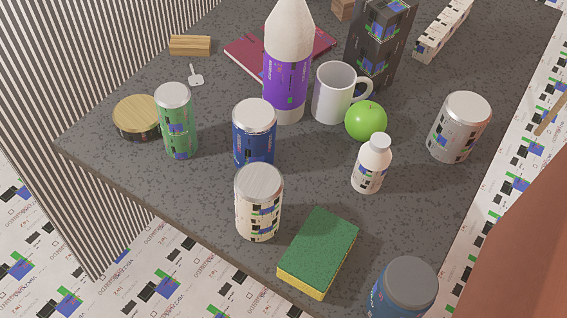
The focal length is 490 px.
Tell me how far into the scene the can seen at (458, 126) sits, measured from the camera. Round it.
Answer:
about 0.76 meters
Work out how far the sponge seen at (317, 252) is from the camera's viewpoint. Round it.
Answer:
about 0.69 meters
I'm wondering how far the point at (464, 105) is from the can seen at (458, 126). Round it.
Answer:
about 0.04 meters
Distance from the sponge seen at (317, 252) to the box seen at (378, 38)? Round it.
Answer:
about 0.36 meters
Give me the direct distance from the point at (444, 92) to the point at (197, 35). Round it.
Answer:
about 0.49 meters
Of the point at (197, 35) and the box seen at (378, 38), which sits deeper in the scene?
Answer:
the point at (197, 35)
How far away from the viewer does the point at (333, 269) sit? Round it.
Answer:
about 0.67 meters
